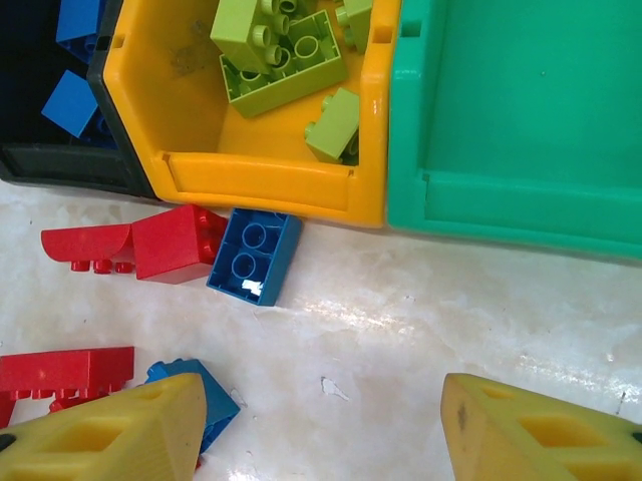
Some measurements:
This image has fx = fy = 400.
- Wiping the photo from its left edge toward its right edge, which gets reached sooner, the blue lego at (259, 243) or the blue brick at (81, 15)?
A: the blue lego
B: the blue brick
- B
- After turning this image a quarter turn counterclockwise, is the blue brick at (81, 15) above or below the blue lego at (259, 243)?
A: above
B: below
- B
